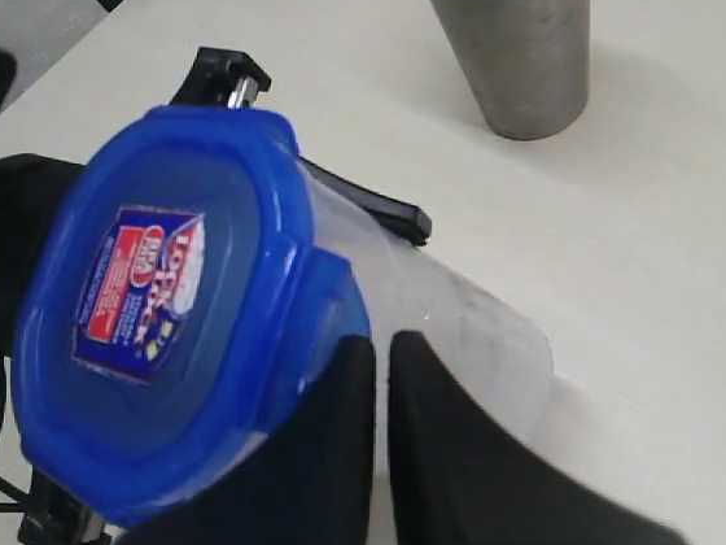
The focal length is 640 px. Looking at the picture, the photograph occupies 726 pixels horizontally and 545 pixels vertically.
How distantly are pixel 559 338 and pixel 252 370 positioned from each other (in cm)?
22.3

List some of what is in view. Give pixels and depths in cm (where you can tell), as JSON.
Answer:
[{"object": "lid", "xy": [165, 322], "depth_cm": 13.1}, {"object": "steel cup", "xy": [515, 36], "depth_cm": 28.9}, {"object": "container wall", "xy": [476, 336]}]

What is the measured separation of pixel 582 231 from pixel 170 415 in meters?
0.258

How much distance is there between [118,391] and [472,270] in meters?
0.234

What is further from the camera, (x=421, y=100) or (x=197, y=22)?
(x=197, y=22)

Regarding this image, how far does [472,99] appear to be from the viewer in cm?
39.4

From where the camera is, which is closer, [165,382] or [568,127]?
[165,382]

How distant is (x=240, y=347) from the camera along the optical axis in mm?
118

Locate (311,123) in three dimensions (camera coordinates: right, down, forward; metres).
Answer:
(-0.035, -0.102, 0.432)

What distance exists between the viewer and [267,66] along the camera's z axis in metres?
0.479

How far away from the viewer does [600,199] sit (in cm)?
33.5

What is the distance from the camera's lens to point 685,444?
27.3 centimetres

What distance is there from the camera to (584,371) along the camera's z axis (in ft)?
0.979

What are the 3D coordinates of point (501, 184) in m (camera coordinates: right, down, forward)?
(0.078, -0.049, 0.359)

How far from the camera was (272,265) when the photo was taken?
119 mm

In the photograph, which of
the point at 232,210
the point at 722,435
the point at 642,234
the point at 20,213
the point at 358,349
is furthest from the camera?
the point at 642,234

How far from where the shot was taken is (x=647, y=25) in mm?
377

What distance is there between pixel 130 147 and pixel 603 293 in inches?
9.31
